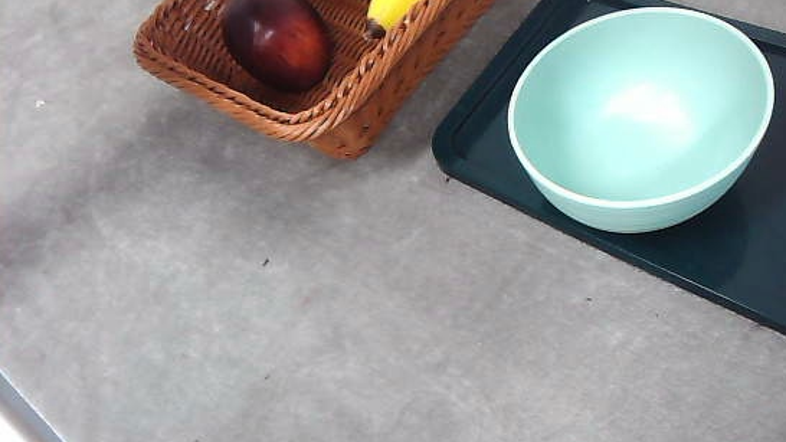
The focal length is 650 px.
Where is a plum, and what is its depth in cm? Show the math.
Pixel: (277, 35)
Opposite edges: (245, 69), (310, 4)
Apparent size = sqrt((310 - 245)^2 + (69 - 4)^2) = 92 px
True size: about 5.8 cm
Distance = focal length * true size / apparent size = 650 * 5.8 / 92 = 41.0 cm
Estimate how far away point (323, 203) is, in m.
0.407
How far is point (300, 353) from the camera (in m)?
0.362
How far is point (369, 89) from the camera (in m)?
0.358
